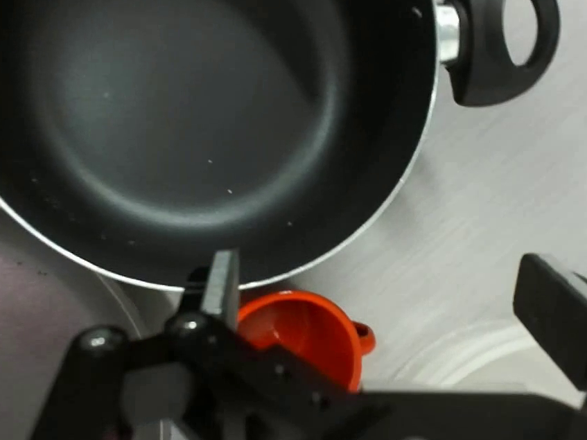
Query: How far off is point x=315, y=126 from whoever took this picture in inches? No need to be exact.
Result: 14 in
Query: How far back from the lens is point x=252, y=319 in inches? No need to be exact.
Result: 14 in
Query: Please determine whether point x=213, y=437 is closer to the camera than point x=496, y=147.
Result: yes
